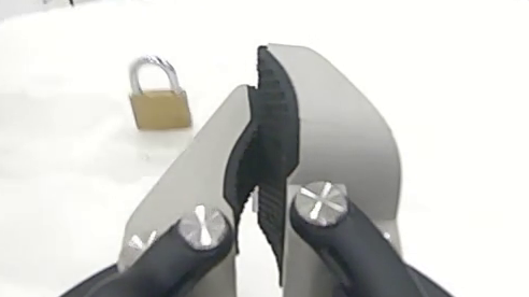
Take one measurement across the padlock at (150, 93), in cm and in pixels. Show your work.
Real size ≈ 4.4 cm
Edges: (129, 95), (185, 91)
Size in pixels = √((185 − 129)² + (95 − 91)²) = 56 px
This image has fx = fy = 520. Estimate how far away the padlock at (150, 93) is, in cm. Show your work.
Depth = focal length × real size / size in pixels = 520 × 4.4 / 56 = 40.9 cm
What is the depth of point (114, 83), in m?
0.486
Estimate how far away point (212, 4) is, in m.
0.631
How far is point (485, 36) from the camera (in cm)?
49.9
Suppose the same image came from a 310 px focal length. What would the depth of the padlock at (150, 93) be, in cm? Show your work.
Depth = focal length × real size / size in pixels = 310 × 4.4 / 56 = 24.4 cm
